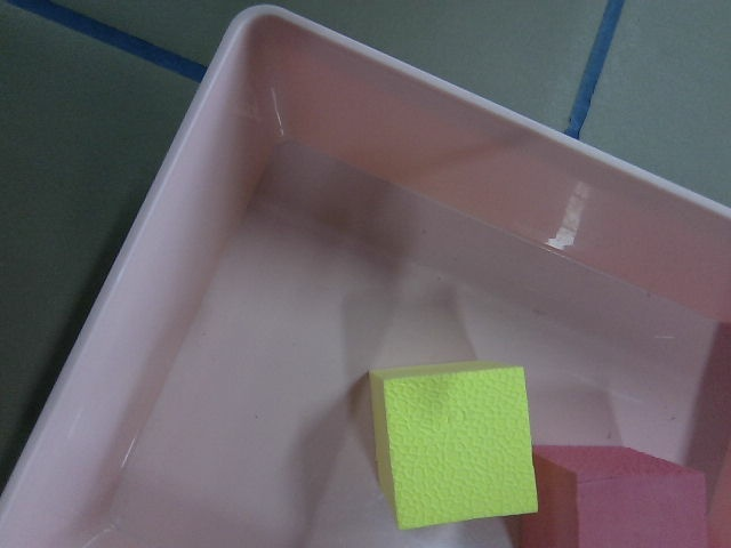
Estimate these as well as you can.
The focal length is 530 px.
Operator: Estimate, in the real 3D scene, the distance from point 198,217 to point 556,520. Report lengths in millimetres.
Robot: 213
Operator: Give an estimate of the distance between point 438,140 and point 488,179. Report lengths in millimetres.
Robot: 34
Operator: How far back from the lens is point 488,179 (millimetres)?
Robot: 255
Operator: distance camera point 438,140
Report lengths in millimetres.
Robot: 239
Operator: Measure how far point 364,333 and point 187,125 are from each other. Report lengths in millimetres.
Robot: 143
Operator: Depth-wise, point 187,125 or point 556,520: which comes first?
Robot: point 187,125
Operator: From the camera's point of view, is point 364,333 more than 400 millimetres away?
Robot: no
